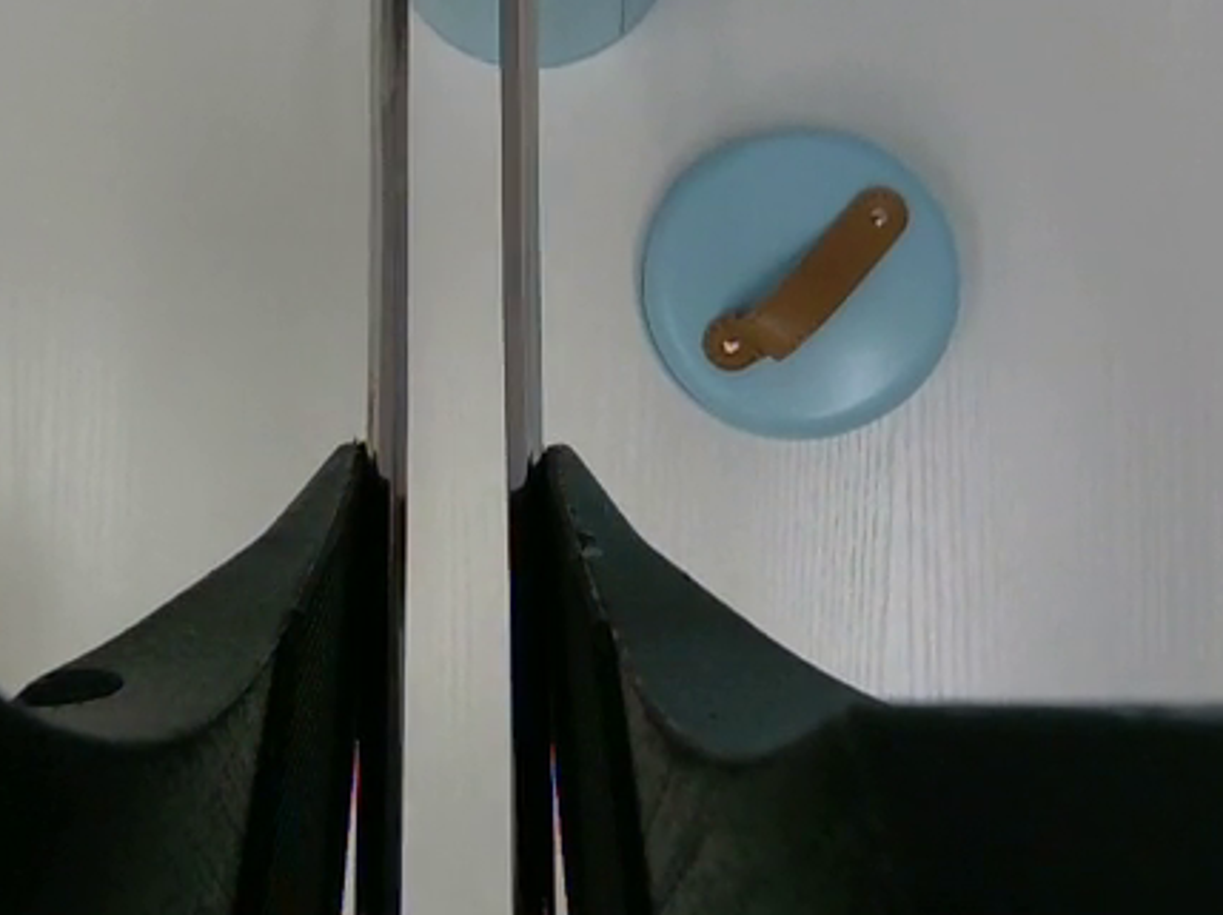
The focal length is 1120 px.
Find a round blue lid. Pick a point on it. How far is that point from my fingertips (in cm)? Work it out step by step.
Where the fingertips would meet: pixel (453, 458), depth ≈ 14.9 cm
Round blue lid: pixel (756, 212), depth ≈ 37.9 cm
Forward = object depth − fingertip depth = 37.9 − 14.9 = 23.0 cm
Right of the fingertips ≈ 9.7 cm
Down from the fingertips ≈ -5.2 cm
Distance = √(forward² + right² + down²) = √(23.0² + 9.7² + (-5.2)²) = 25.5 cm
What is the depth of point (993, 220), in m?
0.390
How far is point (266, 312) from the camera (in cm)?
41.9
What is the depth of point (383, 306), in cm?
41.4
